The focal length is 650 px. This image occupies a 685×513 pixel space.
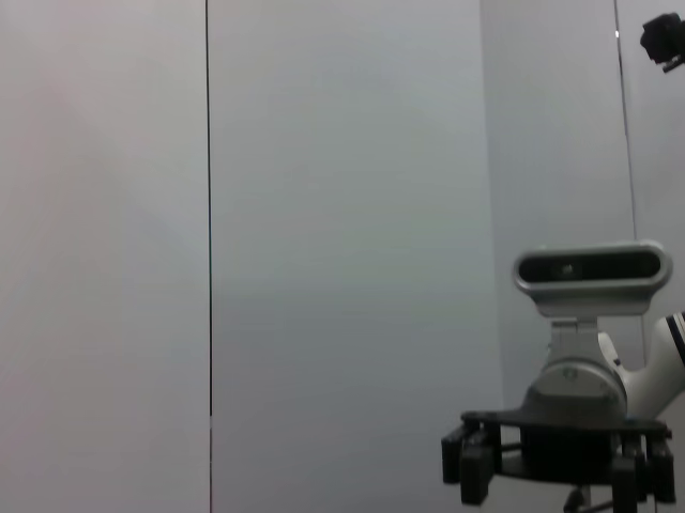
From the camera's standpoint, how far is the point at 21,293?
0.577m

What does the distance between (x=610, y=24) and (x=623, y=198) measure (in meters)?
0.440

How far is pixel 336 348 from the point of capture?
856 millimetres

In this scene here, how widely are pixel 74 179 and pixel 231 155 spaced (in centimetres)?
28.9

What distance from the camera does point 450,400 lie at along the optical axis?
32.87 inches

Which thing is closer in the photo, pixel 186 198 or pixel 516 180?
pixel 186 198

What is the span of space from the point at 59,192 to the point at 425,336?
47.2 cm

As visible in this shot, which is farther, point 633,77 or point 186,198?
point 633,77

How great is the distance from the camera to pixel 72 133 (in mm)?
635

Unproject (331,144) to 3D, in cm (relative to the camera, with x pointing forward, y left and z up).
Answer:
(88.8, 0.6, 15.7)

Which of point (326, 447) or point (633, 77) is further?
point (633, 77)

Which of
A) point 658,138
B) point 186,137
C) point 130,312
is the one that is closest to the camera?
point 130,312

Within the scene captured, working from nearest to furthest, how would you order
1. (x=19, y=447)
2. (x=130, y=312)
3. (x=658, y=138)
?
(x=19, y=447) < (x=130, y=312) < (x=658, y=138)

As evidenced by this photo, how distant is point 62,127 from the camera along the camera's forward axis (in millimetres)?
621

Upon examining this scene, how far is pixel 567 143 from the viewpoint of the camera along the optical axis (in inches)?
62.09

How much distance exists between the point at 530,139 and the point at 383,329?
3.023ft

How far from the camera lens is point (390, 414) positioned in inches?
33.02

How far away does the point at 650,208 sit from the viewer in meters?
1.533

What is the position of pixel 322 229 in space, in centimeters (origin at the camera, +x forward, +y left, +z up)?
(87.7, 1.7, 4.1)

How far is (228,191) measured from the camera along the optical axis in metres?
0.891

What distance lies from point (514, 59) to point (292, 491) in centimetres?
122.0

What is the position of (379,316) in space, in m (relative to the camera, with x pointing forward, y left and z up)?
(0.858, -0.058, -0.076)

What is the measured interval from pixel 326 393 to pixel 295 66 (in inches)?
17.58
